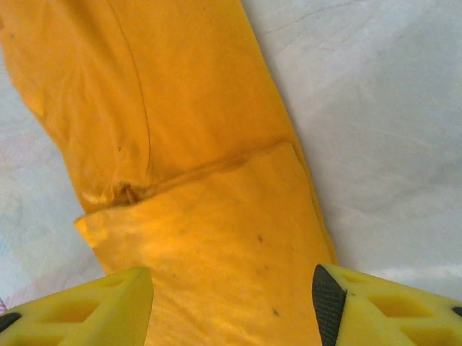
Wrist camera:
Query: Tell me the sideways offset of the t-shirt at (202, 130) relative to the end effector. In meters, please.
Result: left 0.017 meters
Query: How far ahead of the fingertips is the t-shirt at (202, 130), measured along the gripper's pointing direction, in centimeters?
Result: about 10.0 centimeters
